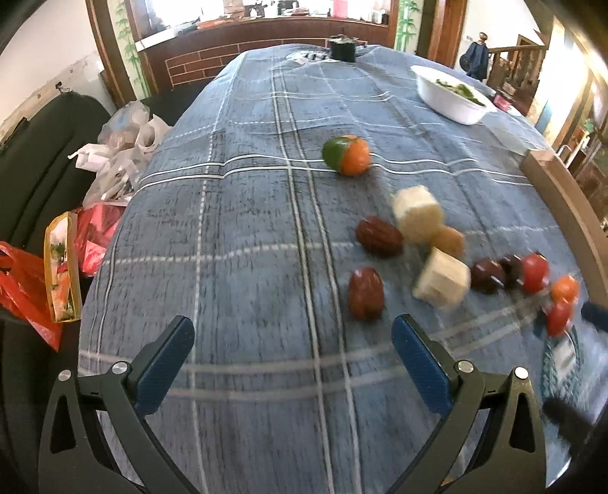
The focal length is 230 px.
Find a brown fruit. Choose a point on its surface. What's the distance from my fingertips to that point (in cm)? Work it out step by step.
Where the fingertips would meet: pixel (292, 310), depth: about 13.1 cm
Brown fruit: pixel (379, 237), depth: about 13.7 cm
Ahead = object depth - fingertip depth = 13.7 - 13.1 = 0.6 cm
Right of the fingertips: about 5.3 cm
Down from the fingertips: about -4.2 cm
Total distance = sqrt(ahead^2 + right^2 + down^2) = sqrt(0.6^2 + 5.3^2 + (-4.2)^2) = 6.8 cm
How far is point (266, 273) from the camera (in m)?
0.138
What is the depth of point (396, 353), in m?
0.113
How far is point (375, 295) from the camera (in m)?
0.119
